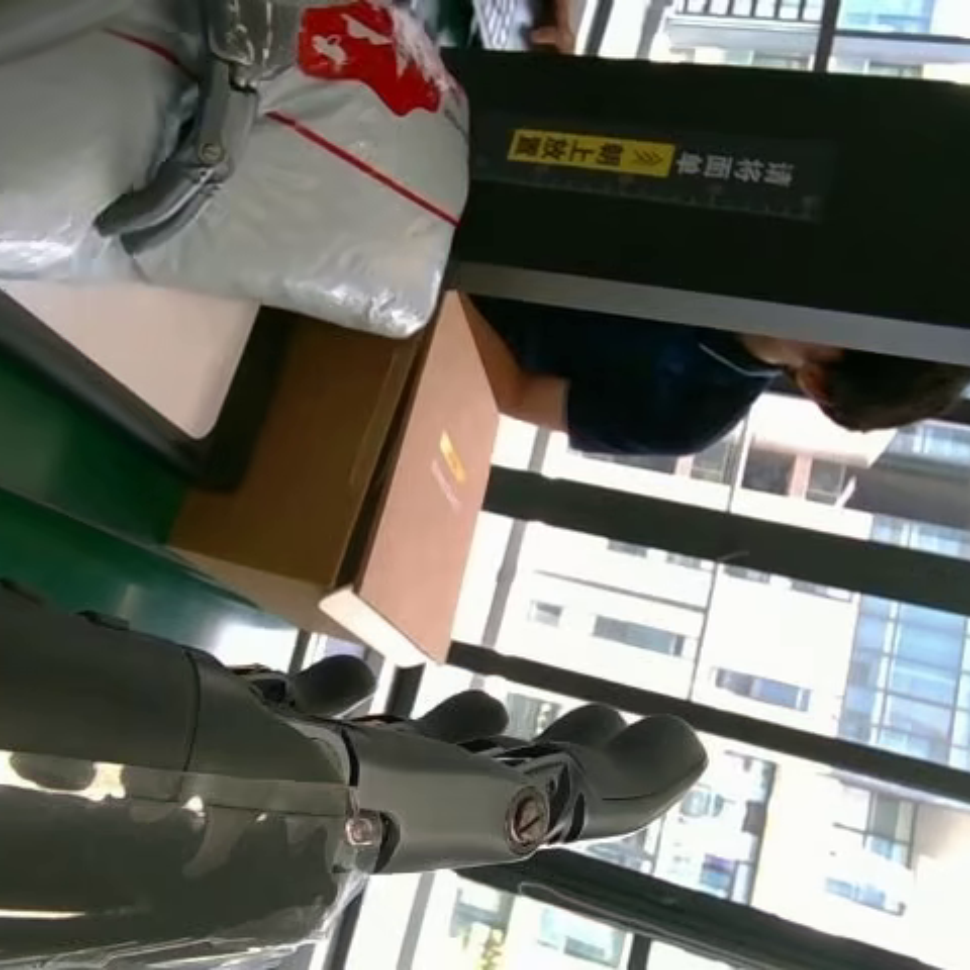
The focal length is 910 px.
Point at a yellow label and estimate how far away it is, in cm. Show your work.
Location: (595, 152)
Opposite edges: (513, 144), (671, 161)
Size in the image = √((671 - 513)² + (161 - 144)²) = 159 px
Physical size ≈ 8.9 cm
Depth = focal length · physical size / size in the image = 910 · 8.9 / 159 = 50.9 cm
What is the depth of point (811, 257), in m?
0.449
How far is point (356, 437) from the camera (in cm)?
53.1
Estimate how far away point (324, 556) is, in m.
0.516
